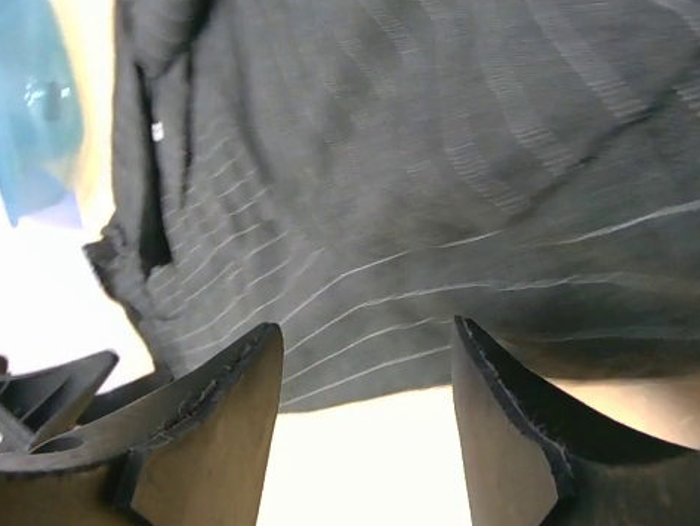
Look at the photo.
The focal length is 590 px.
The camera is separated from the spot at (40, 160) by 83.9 centimeters.
The depth of the spot at (33, 434) is 44.4 centimeters.
Given the spot at (342, 209) and the spot at (79, 412), the farther one from the lens is the spot at (79, 412).
The estimated depth of the spot at (582, 36) from the camera is 11.1 centimeters.
From the spot at (582, 36) to the spot at (342, 209) it is 11.0 centimeters.
The spot at (332, 212) is at a depth of 21.5 centimeters.
Measured from the camera, the spot at (653, 292) is 11.4 centimeters away.
